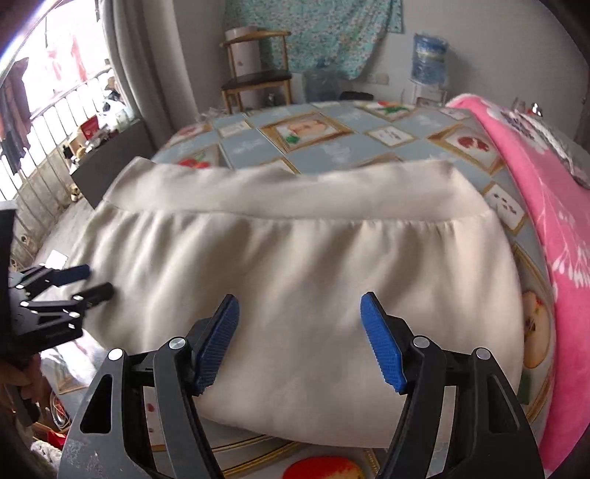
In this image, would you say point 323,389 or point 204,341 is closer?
point 204,341

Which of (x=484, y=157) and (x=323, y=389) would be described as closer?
(x=323, y=389)

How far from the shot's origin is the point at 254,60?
1257 mm

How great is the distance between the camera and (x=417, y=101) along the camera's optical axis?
1.20 meters

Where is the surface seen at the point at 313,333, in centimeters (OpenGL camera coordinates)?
(0.8, -5.6, -12.9)

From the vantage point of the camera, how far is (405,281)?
13.7 centimetres

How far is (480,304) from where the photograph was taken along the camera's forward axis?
0.12 metres

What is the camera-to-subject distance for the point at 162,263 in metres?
0.15

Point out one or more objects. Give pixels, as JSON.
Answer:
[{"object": "pink blanket", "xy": [546, 236]}]

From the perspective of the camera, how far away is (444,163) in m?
0.20

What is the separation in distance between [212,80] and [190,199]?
1.66 meters

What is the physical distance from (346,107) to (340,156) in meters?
0.21

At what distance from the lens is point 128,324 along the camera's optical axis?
130 millimetres

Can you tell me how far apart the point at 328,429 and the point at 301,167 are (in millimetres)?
272

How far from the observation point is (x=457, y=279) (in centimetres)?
13.2

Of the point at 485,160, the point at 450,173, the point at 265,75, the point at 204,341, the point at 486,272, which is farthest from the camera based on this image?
the point at 265,75

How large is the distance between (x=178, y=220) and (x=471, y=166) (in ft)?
1.15

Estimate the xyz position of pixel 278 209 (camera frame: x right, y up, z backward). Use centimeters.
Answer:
(-1.7, 2.5, -17.4)
